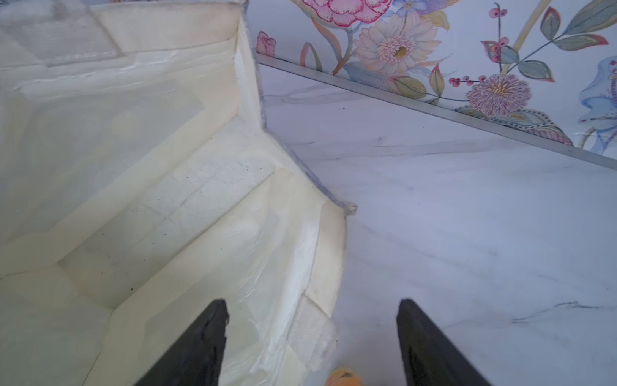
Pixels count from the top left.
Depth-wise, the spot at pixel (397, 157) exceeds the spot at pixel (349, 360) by 0.079 metres.
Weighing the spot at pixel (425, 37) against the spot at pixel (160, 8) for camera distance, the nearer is the spot at pixel (160, 8).
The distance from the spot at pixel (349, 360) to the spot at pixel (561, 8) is 0.488 metres.
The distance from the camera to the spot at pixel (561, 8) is 0.288 metres.
